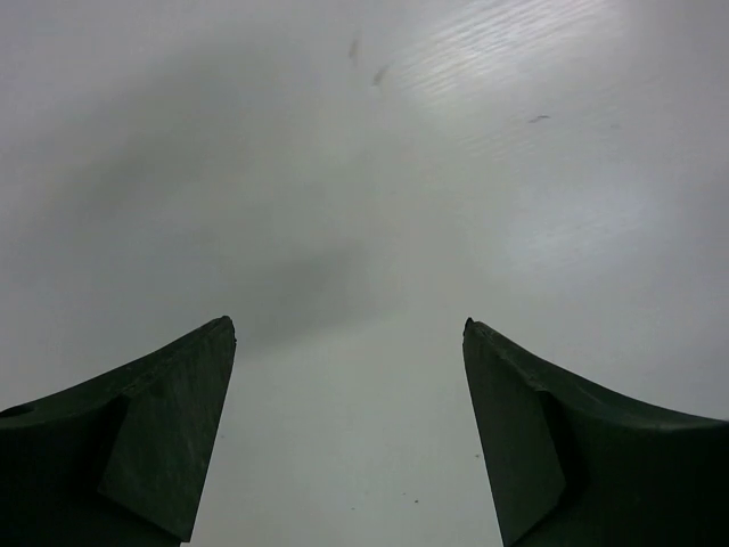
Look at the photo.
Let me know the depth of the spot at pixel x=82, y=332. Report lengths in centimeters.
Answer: approximately 27.7 cm
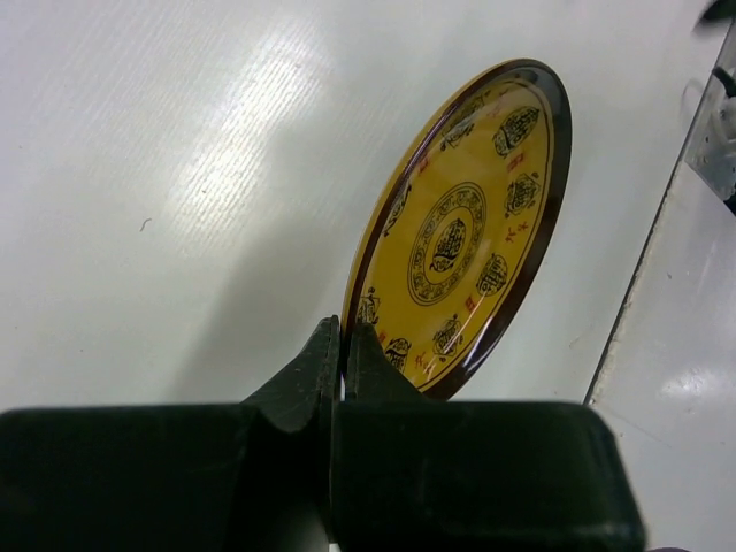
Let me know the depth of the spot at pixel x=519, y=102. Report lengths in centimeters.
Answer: approximately 17.5 cm
